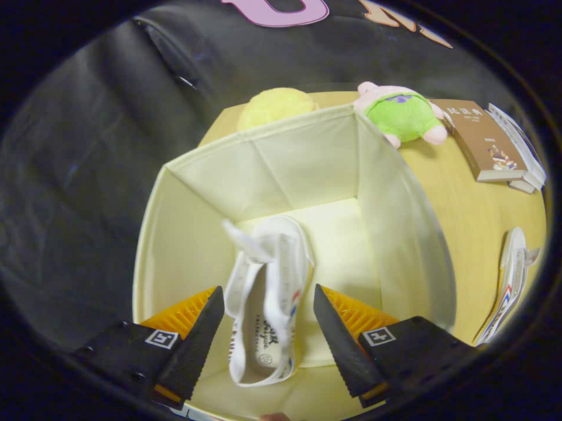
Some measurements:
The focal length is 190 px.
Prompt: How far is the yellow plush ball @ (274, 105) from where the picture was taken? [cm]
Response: 28.8 cm

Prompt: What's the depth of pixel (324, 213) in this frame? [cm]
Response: 26.4 cm

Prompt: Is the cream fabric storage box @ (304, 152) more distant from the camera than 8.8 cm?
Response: Yes

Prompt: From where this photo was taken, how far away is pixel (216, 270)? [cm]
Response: 21.6 cm

